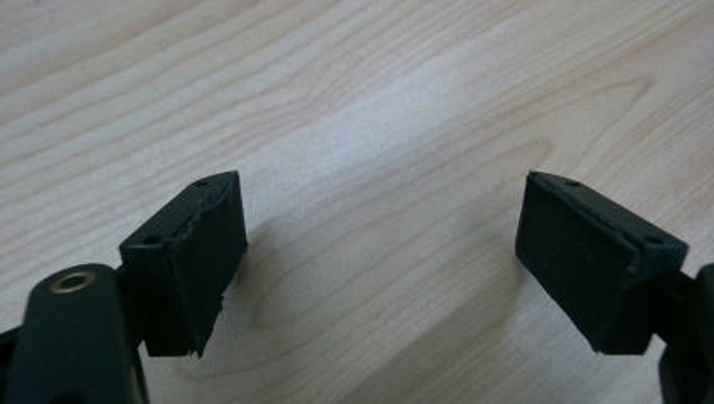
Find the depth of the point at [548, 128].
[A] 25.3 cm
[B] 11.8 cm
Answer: [B] 11.8 cm
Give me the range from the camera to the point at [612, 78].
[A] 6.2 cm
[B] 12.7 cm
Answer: [B] 12.7 cm
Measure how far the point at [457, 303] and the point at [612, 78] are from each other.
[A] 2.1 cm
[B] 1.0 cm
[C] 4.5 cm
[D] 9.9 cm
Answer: [D] 9.9 cm
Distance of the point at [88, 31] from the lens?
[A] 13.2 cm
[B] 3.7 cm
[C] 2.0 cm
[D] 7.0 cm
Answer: [A] 13.2 cm
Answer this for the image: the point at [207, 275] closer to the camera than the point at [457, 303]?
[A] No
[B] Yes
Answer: [B] Yes
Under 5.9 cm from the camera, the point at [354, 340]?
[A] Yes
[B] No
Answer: [B] No
